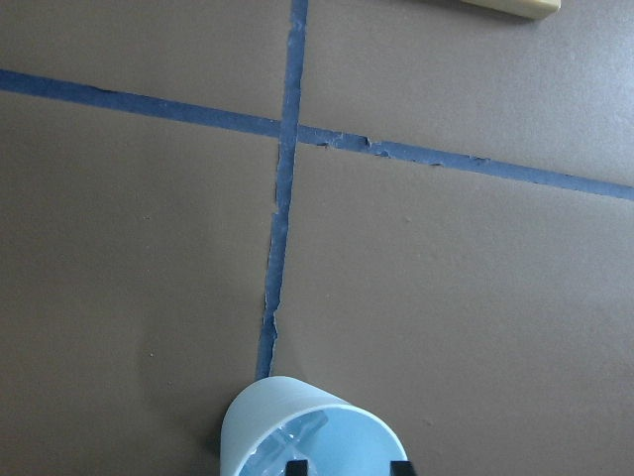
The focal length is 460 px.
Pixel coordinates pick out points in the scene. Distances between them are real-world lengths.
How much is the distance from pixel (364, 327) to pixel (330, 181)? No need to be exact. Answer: approximately 3 inches
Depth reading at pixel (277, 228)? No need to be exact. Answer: approximately 10 inches
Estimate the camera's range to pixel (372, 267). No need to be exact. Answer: approximately 11 inches
